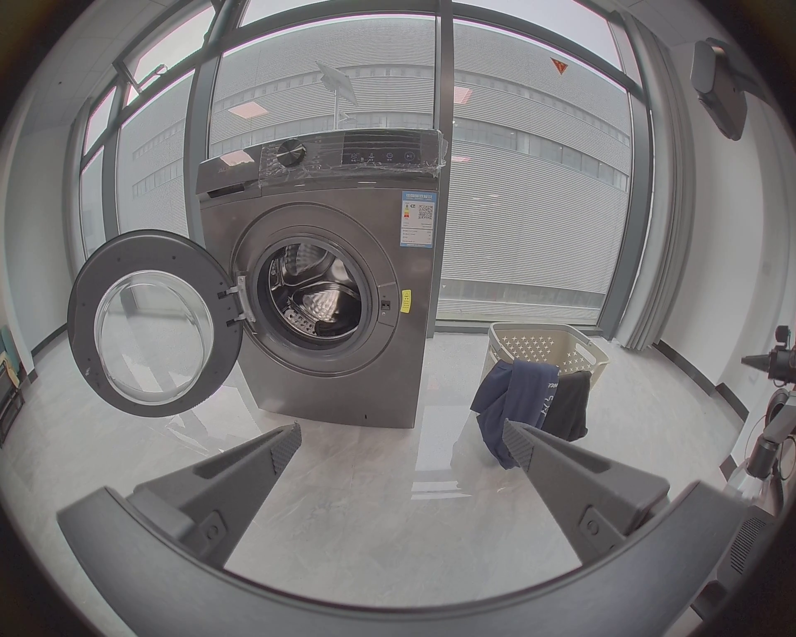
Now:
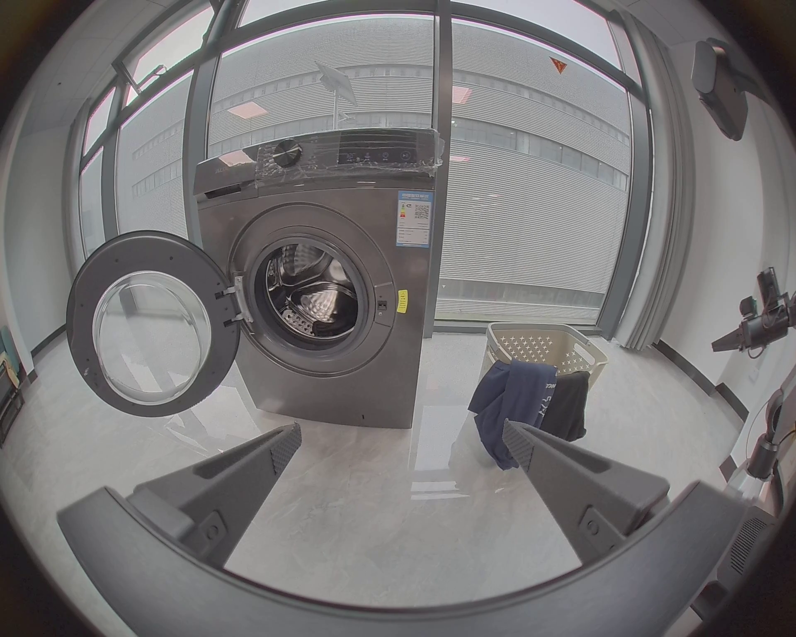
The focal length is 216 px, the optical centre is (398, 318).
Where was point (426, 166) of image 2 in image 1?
[430, 167]
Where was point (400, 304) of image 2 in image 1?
[404, 304]
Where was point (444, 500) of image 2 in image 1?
[447, 499]
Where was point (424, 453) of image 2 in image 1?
[426, 453]
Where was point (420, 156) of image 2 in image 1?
[424, 156]
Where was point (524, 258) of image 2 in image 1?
[524, 259]
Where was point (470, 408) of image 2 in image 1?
[472, 408]
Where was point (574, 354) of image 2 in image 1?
[576, 354]
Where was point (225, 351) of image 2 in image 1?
[228, 350]
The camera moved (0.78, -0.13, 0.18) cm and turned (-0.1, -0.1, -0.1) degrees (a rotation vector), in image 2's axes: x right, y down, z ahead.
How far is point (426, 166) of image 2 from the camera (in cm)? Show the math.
Match in image 1: (430, 167)
Lens distortion: too large to triangulate
Depth by eye ≈ 34.4 cm
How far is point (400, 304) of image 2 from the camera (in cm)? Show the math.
Match in image 1: (404, 304)
Lens distortion: small
Corrected for the turn = (404, 304) rotated by (0.1, 0.1, 0.1) degrees = (404, 304)
Disparity in x = 404 − 400 = 4 px, too small to triangulate
Depth by eye ≈ 48.0 cm
